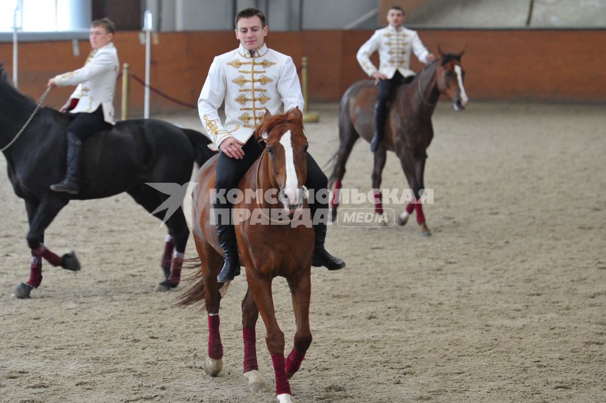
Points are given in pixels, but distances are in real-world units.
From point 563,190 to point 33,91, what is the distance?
1104 cm

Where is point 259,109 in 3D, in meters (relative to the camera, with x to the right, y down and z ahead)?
(-0.23, -0.48, 8.03)

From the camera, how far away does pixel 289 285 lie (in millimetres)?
7654

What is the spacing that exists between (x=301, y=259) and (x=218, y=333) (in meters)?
1.23

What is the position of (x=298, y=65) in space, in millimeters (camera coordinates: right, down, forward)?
(-111, -3317, 37608)

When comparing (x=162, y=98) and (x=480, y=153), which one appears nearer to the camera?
(x=480, y=153)

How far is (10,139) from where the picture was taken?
36.9ft

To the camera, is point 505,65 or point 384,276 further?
point 505,65

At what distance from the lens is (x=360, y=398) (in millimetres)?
7761

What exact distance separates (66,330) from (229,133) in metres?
2.54

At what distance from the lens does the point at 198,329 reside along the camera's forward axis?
9.94 m

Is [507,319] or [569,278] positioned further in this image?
[569,278]

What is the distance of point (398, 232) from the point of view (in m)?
15.5

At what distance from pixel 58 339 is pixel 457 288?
137 inches

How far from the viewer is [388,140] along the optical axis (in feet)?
52.3

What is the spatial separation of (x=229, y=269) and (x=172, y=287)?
4.00m

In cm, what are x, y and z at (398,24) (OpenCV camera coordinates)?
(100, -187, 1624)

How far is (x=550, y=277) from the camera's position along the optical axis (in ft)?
40.0

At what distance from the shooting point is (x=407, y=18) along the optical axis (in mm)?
37951

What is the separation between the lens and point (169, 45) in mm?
31378

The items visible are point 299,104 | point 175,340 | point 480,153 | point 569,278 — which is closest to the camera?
point 299,104

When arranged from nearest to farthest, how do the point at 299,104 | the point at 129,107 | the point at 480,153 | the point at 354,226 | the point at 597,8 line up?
the point at 299,104 < the point at 354,226 < the point at 480,153 < the point at 129,107 < the point at 597,8

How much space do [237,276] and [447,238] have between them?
9.60 feet
